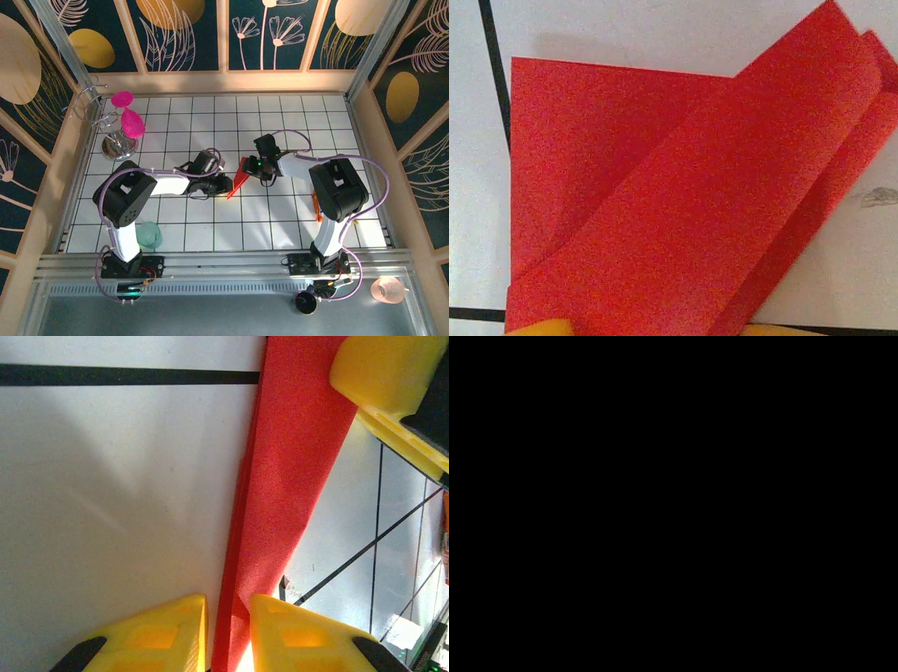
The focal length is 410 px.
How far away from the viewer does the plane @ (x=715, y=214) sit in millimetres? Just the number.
78
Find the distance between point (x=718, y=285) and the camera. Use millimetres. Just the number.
78
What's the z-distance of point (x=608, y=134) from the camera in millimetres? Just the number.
90
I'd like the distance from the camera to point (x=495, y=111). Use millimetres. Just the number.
108
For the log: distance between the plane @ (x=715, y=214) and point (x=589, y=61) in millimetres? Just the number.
46
